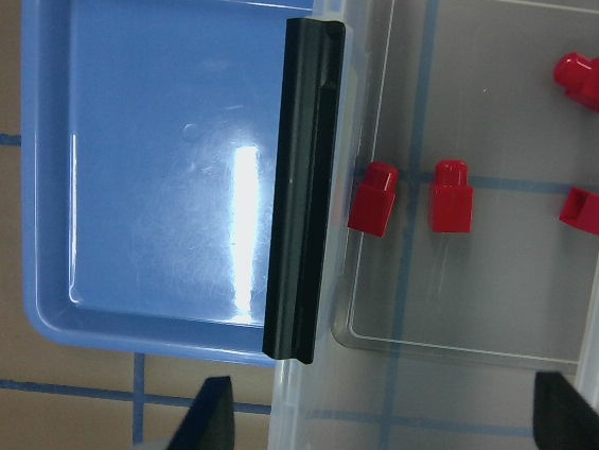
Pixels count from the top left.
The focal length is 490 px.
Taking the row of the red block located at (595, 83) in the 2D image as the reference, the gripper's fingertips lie below it.
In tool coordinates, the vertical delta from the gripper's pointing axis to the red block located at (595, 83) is 12.8 centimetres up.
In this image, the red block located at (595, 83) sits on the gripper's right.
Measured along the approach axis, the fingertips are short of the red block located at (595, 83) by 23.3 centimetres.
